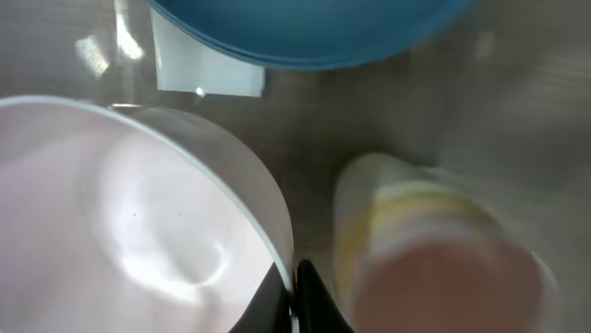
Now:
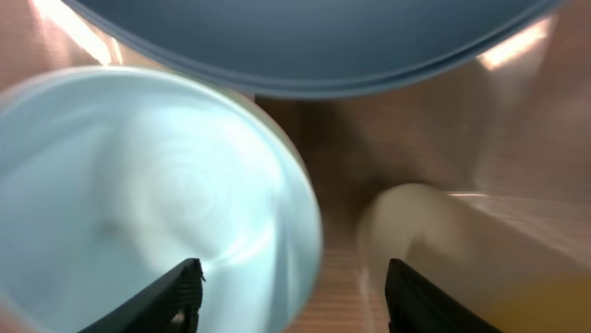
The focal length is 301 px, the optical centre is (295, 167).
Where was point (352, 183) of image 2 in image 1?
[331, 152]
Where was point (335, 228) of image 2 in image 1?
[317, 188]
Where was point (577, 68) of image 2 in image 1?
[501, 72]
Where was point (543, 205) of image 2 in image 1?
[485, 181]
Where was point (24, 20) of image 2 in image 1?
[108, 21]
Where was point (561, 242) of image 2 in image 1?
[502, 214]
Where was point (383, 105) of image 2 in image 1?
[354, 92]
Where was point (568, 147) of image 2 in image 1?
[500, 133]
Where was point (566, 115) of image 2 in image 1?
[496, 107]
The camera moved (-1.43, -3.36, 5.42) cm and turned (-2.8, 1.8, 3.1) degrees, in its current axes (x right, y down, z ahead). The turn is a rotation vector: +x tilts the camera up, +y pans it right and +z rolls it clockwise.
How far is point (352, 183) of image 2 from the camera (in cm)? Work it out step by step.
In image 1: (331, 152)
Lens distortion: small
With the camera's turn undone = (331, 152) rotated by (2.8, -1.8, -3.1) degrees = (320, 136)
Shift in y = 136 - 183 = -47 px
Pixels from centre = 136 - 167 = -31 px
Depth = (focal length × move down - pixels from centre × move ahead) / shift = (301 × (-3.36) - (-31) × 5.42) / (-47) = (-1011.36 - (-168.02)) / (-47) = -843.34 / (-47) = 17.9 cm
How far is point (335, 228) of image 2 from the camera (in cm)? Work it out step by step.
In image 1: (317, 188)
Lens distortion: small
With the camera's turn undone = (317, 188) rotated by (2.8, -1.8, -3.1) degrees = (308, 172)
Shift in y = 172 - 228 = -56 px
Pixels from centre = 172 - 167 = 5 px
Depth = (focal length × move down - pixels from centre × move ahead) / shift = (301 × (-3.36) - 5 × 5.42) / (-56) = (-1011.36 - 27.1) / (-56) = -1038.46 / (-56) = 18.5 cm
